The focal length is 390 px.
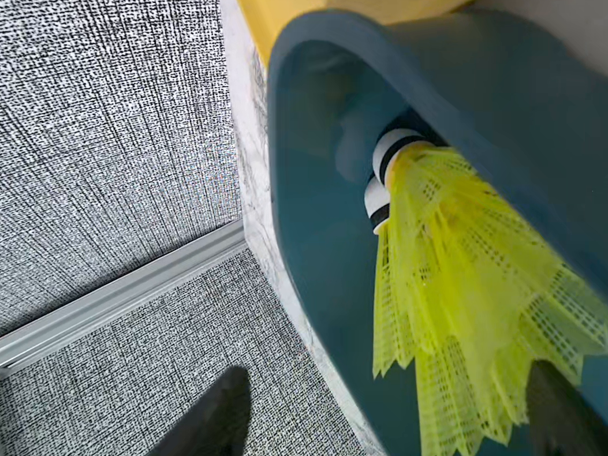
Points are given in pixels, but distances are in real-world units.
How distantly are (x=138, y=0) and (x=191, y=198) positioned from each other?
0.322 m

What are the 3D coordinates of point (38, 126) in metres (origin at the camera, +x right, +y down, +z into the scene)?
(-0.247, -0.095, 0.426)

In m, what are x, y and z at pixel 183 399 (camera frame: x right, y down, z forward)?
(-0.169, 0.234, 0.675)

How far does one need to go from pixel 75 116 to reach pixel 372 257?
37.5 centimetres

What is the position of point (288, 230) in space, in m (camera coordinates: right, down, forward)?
(-0.005, 0.000, 0.173)

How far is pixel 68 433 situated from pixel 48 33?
51.3 cm

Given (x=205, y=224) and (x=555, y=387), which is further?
(x=205, y=224)

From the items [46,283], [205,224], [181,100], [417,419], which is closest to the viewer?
[417,419]

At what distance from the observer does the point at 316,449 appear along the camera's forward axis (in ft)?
2.135

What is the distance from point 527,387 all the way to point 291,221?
104mm

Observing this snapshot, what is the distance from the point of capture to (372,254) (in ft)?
0.597

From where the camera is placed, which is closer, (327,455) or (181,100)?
(181,100)

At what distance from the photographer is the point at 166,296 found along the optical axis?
73.5cm

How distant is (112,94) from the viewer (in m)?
0.427

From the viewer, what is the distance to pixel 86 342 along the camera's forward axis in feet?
2.300

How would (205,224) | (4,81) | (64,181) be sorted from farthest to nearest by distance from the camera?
1. (205,224)
2. (64,181)
3. (4,81)

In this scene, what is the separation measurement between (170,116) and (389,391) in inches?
16.03

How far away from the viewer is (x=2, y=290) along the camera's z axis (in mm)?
606

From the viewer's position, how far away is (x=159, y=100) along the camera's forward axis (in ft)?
1.499

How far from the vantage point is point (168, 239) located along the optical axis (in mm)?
712

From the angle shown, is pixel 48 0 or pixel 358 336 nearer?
pixel 358 336

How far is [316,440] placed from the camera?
0.655 m

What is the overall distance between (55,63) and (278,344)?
49.0 centimetres
